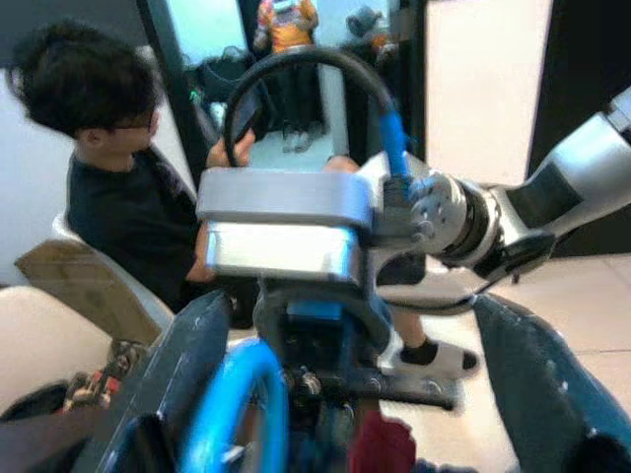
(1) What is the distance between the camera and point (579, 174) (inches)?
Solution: Somewhere near 10.7 in.
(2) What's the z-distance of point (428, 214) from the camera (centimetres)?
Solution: Point (428, 214) sits about 22.1 cm away.
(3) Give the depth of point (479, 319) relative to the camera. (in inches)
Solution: About 4.3 in from the camera.
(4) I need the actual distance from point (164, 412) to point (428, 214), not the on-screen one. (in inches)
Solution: Estimated: 7.2 in.
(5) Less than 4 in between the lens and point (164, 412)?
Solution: Yes.
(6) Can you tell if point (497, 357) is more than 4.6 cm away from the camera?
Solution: Yes.
